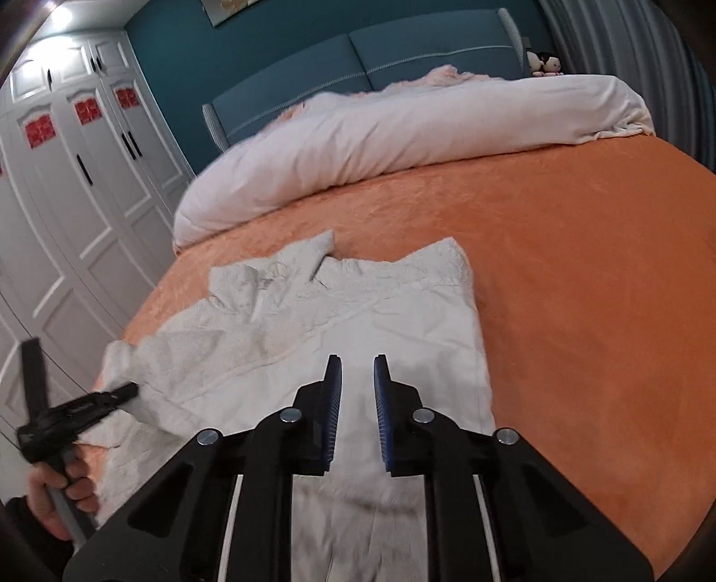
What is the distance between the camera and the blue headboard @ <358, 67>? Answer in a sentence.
The blue headboard @ <358, 67> lies at roughly 1.062 meters from the camera.

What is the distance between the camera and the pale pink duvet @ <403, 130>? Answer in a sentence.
The pale pink duvet @ <403, 130> lies at roughly 0.521 meters from the camera.

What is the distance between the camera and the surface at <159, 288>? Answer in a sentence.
The surface at <159, 288> lies at roughly 0.678 meters from the camera.

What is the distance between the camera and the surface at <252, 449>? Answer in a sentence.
The surface at <252, 449> lies at roughly 0.061 meters from the camera.

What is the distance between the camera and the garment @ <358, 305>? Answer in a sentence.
The garment @ <358, 305> lies at roughly 0.230 meters from the camera.

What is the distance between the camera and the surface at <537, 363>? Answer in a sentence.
The surface at <537, 363> lies at roughly 0.181 meters from the camera.

